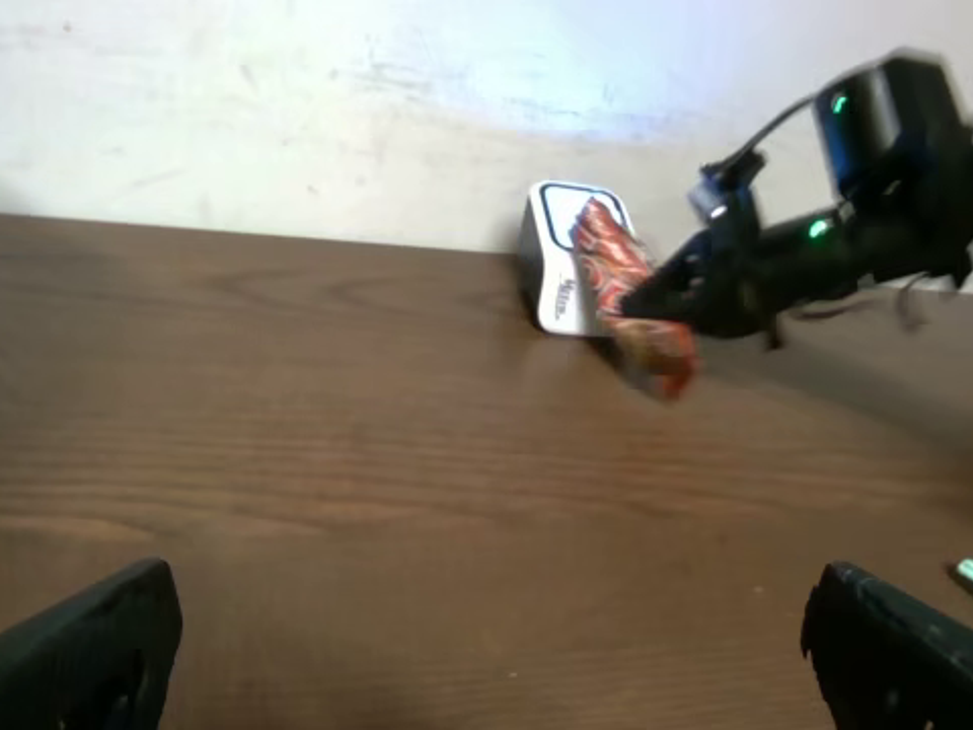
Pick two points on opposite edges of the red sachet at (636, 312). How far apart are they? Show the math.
True span ≈ 16.0 cm
Endpoints: (580, 214), (682, 391)
Apparent span = √((682 - 580)² + (391 - 214)²) = 204 px
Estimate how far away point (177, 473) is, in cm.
32.9
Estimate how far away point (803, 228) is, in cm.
40.8
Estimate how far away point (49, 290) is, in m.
0.443
